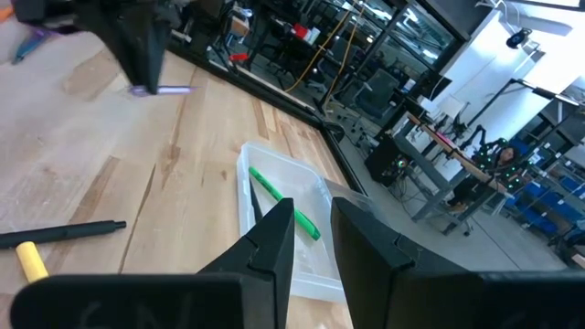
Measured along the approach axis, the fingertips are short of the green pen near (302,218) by 23.6 centimeters.
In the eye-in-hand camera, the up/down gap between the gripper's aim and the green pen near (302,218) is 14.3 centimeters down.
